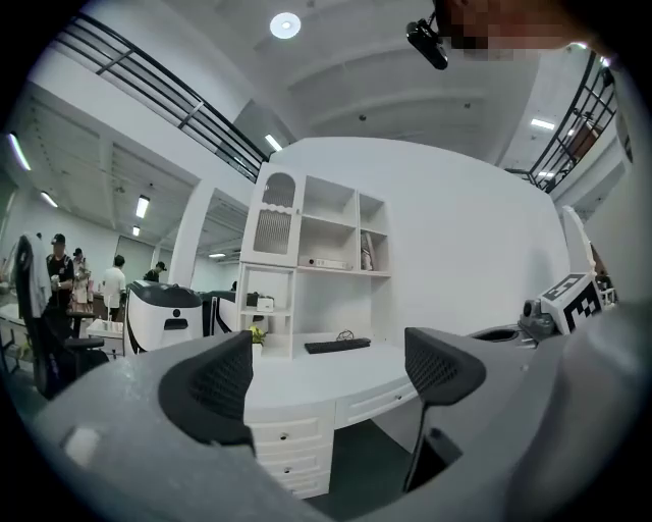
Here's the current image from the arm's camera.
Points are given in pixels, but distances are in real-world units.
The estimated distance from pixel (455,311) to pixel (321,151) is 2.49 metres.
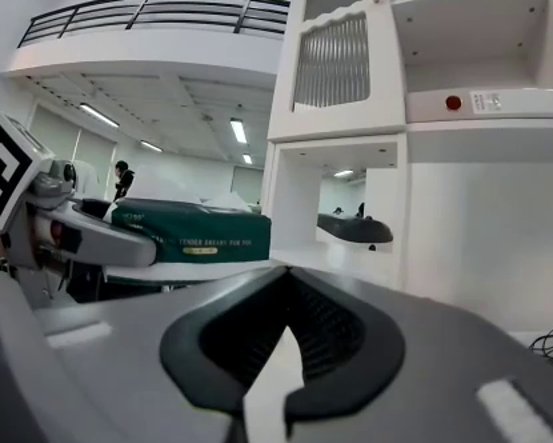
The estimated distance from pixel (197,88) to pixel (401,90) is 3.04 metres.
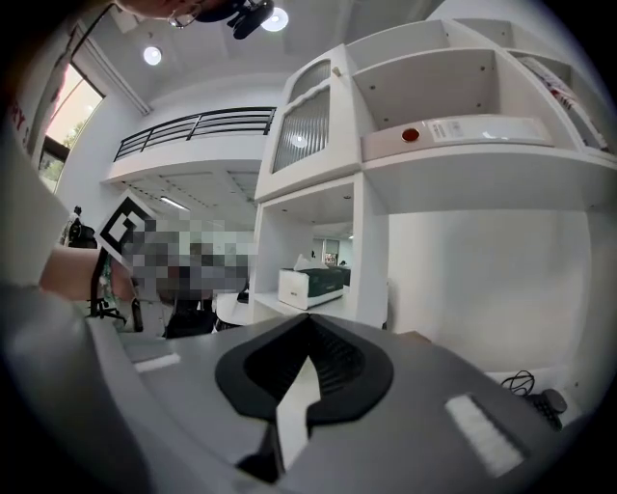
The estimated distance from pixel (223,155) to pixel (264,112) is 1.18 metres.
